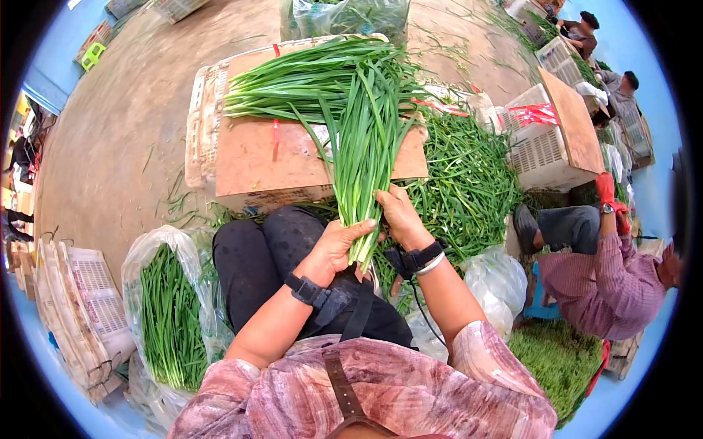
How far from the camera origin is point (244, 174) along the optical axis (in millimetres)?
420

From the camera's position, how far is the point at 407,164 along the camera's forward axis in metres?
0.444

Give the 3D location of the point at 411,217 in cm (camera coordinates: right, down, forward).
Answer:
(9.9, 1.6, 33.0)

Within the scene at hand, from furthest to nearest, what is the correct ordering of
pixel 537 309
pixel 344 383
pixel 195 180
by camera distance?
pixel 537 309 → pixel 195 180 → pixel 344 383

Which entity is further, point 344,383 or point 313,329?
point 313,329

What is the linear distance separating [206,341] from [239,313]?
0.576 feet

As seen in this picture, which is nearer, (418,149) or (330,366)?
(330,366)

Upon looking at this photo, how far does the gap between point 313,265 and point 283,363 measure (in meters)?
0.153

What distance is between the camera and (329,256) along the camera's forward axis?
34.0 centimetres

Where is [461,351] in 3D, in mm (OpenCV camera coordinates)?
(149, 187, 218)

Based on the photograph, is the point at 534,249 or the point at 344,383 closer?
the point at 344,383

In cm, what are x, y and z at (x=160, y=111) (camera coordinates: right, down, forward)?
(-95.1, -49.0, 77.5)

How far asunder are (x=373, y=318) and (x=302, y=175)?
1.014ft

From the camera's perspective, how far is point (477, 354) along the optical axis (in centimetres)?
19.0

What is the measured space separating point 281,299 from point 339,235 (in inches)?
5.22

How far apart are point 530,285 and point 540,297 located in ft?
0.331

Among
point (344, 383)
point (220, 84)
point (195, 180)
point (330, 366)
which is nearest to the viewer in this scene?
point (344, 383)

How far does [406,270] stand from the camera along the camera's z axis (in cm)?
37.5

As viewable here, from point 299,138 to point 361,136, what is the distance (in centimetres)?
13.1

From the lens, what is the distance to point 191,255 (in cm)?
46.1

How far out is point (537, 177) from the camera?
0.715m

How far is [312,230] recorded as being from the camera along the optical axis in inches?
16.41

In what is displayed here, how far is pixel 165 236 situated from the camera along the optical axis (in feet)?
1.528
